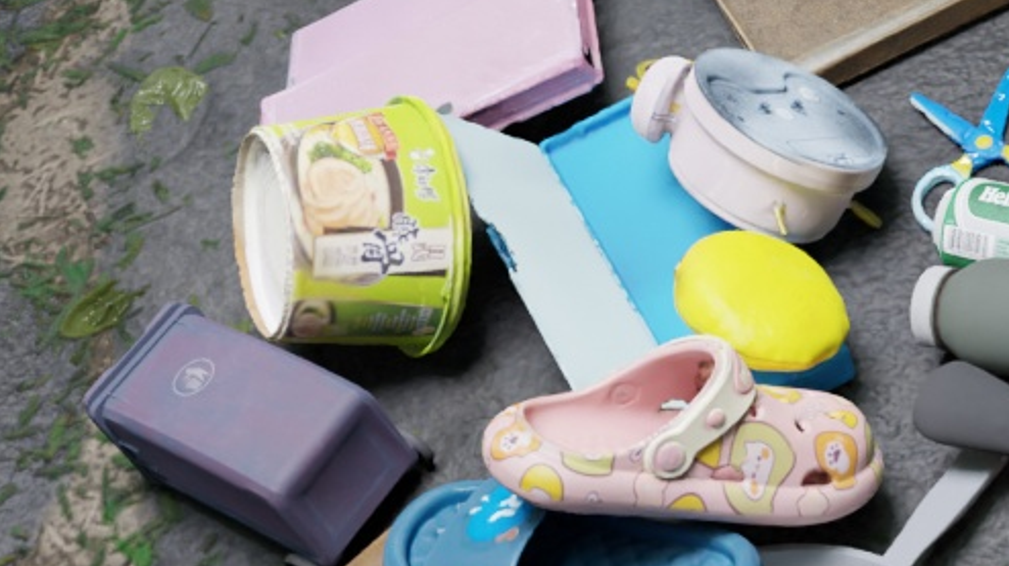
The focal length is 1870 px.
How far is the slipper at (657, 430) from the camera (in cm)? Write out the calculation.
Edges: (484, 428), (881, 453)
Actual size across the line of sight ≈ 18.9 cm
Size in the image = √((881 - 484)² + (453 - 428)²) = 398 px
Depth = focal length × actual size / size in the image = 1870 × 18.9 / 398 = 88.8 cm
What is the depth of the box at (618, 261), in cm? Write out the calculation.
Edges: (447, 118), (851, 376)
Actual size across the line of sight ≈ 26.5 cm
Size in the image = √((851 - 447)² + (376 - 118)²) = 479 px
Depth = focal length × actual size / size in the image = 1870 × 26.5 / 479 = 103.5 cm
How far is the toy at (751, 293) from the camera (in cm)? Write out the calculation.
Edges: (674, 302), (844, 302)
Actual size across the line of sight ≈ 8.7 cm
Size in the image = 844 - 674 = 170 px
Depth = focal length × actual size / size in the image = 1870 × 8.7 / 170 = 95.7 cm
